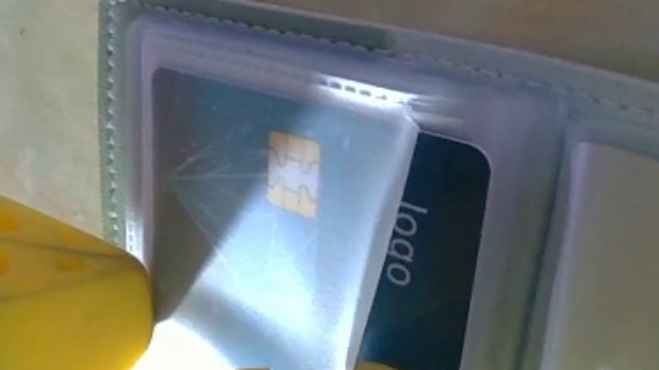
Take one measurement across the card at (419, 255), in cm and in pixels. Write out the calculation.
True size ≈ 1.1 cm
Edges: (389, 248), (476, 269)
Apparent size = √((476 − 389)² + (269 − 248)²) = 89 px
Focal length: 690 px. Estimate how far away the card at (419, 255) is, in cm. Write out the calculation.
Distance from the camera = focal length × true size ÷ apparent size = 690 × 1.1 ÷ 89 = 8.5 cm
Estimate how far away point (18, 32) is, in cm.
15.4
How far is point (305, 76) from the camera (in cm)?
9.1
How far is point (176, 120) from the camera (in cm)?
10.7
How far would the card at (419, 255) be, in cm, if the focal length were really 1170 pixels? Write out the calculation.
Distance from the camera = focal length × true size ÷ apparent size = 1170 × 1.1 ÷ 89 = 14.5 cm
